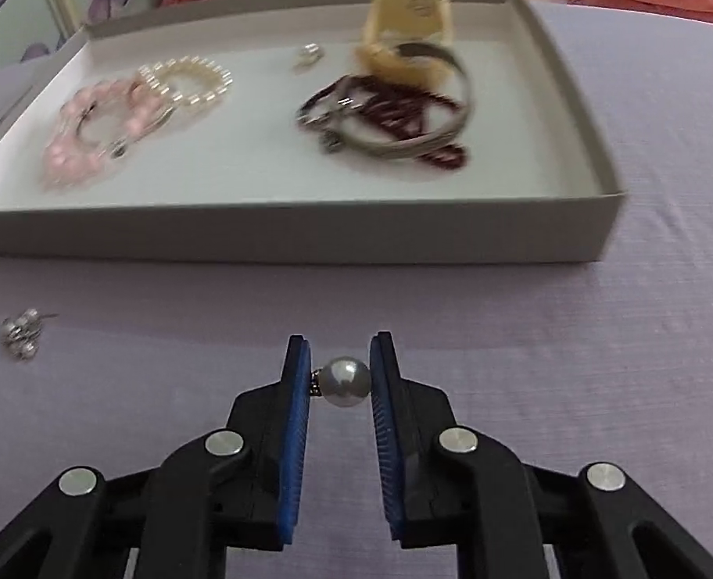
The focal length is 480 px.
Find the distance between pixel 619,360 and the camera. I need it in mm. Somewhere near 143 mm.
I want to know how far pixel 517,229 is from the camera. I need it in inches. Maybe 6.0 in.
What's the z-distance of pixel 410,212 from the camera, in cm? Pixel 410,212 sits about 14.8 cm away.
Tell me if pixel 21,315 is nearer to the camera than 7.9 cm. Nope
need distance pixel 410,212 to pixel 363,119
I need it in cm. About 9.5 cm.
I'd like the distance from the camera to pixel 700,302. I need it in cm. The camera is 15.1 cm from pixel 700,302.
